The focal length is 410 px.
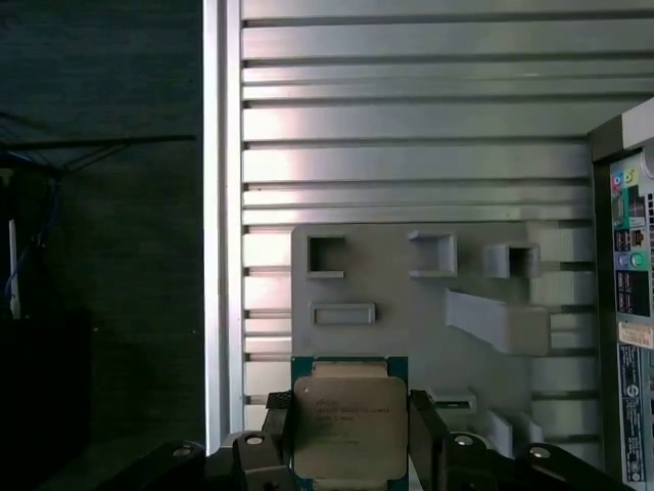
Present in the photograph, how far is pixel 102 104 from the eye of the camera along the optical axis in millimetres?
1277

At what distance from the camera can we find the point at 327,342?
1.211 ft

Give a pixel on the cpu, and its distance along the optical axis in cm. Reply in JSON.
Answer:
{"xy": [349, 423], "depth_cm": 15.1}

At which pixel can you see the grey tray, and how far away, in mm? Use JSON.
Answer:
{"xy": [388, 297], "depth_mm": 371}

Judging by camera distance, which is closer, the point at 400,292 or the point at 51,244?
the point at 400,292

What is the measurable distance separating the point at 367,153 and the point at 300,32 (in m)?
0.135

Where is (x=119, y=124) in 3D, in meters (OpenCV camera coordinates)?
(-0.651, -0.396, 1.272)

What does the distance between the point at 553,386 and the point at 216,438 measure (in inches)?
12.45

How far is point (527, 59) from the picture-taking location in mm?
383

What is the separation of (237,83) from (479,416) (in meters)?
0.384

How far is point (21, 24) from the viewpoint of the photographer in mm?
1301

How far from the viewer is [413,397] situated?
0.498ft

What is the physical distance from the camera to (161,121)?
1265 mm

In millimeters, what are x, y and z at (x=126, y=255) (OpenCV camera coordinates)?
(-611, 17, 1241)

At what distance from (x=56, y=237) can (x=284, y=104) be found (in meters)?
1.177

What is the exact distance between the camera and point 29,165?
1029mm

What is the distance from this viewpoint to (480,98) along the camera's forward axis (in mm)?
382

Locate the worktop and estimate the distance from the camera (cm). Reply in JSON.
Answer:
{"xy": [409, 165], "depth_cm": 38.2}

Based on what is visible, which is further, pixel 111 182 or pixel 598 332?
pixel 111 182
